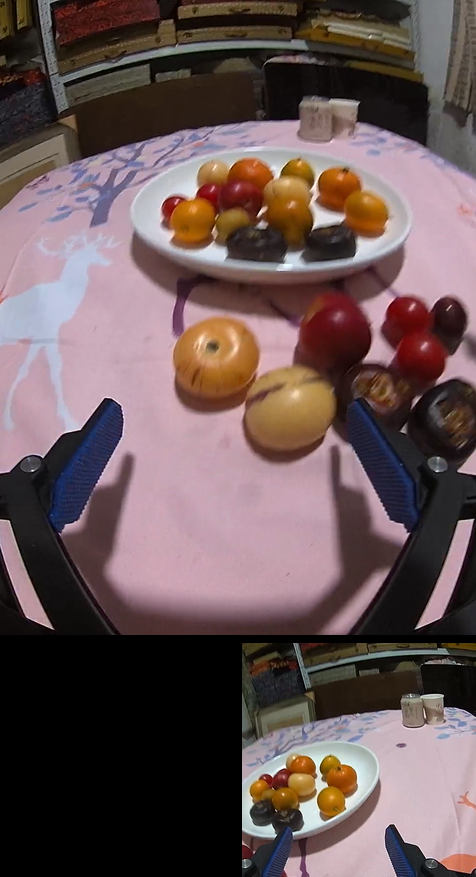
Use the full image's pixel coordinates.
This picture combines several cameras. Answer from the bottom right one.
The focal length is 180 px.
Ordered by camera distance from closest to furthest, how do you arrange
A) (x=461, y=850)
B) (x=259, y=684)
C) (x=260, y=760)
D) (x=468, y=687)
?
(x=461, y=850) < (x=260, y=760) < (x=468, y=687) < (x=259, y=684)

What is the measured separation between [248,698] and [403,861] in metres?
1.925

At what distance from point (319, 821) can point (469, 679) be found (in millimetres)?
1376

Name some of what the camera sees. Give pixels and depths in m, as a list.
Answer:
- paper cup [433,709]: 0.474 m
- white oval plate [368,758]: 0.307 m
- can [412,710]: 0.478 m

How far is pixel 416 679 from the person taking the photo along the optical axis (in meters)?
1.224

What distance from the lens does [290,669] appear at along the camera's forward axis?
1521 millimetres

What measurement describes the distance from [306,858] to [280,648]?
1962 millimetres

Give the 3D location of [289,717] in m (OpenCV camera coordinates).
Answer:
(-0.585, -0.375, 1.451)

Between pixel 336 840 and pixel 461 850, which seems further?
pixel 336 840

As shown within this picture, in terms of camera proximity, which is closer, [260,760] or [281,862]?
[281,862]

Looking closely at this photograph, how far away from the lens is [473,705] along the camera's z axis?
3.632ft

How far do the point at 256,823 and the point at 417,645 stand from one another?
144.4 centimetres

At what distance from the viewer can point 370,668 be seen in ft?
4.363

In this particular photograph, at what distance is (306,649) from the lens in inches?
46.26

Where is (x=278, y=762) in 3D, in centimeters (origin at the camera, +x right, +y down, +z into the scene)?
(-17.6, 0.2, 36.7)

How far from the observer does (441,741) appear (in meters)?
0.389

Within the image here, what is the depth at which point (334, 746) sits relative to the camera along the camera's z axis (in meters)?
0.378

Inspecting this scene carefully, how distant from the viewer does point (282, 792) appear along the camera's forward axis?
0.774ft
